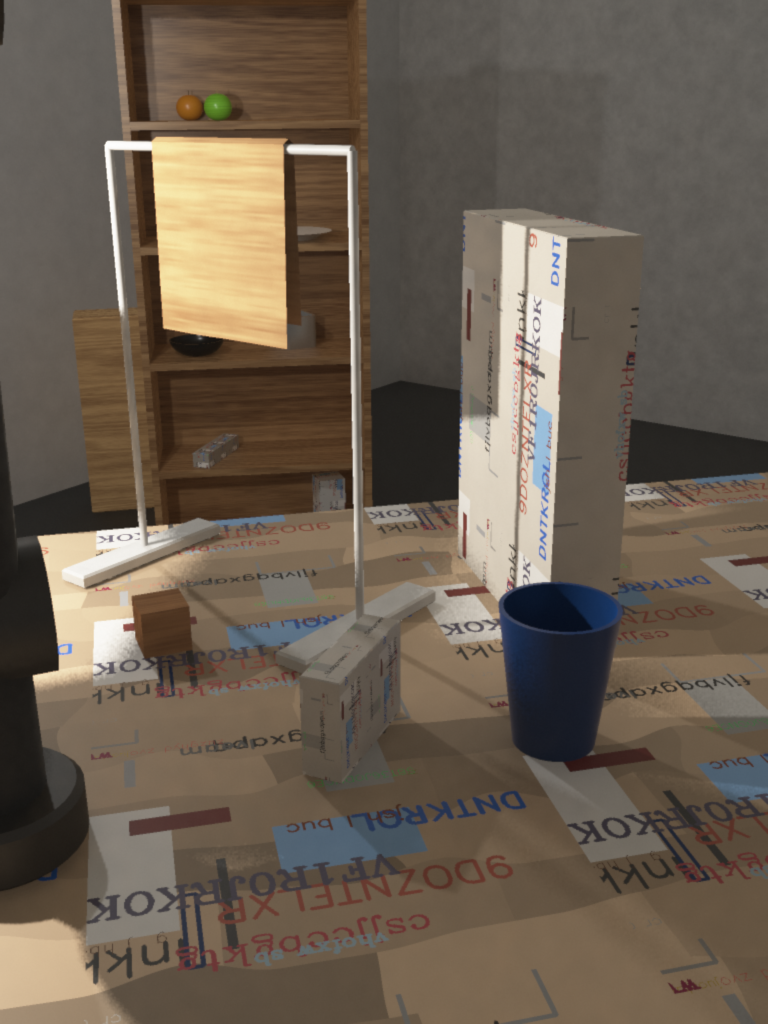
Q: Depth check: which is nearer the camera, the cup @ x=557, y=665 or the cube @ x=162, y=623? Tell me briefly.
A: Going with the cup.
Q: What's the camera depth reading for the box @ x=545, y=397? Tell me briefly.
A: Estimated at 76.9 cm.
Q: Please report the distance between the lens and the surface at x=33, y=172. Tell me briefly.
A: Somewhere near 319.2 cm.
Q: is the surface at x=110, y=614 nearer to camera compared to the surface at x=538, y=320
(Y/N)
A: N
Q: Need depth of the surface at x=550, y=610 from the camera. Tell me briefly.
A: Somewhere near 71.7 cm.
Q: What's the depth to the surface at x=619, y=219? Tell me briefly.
A: 405.3 cm from the camera.
Q: Camera-to-surface at x=729, y=26 range? Answer in a sentence.
A: That's 363.5 cm.
Q: Estimate the camera's range to the surface at x=524, y=785. Tell me briefly.
A: Looks like 66.5 cm.
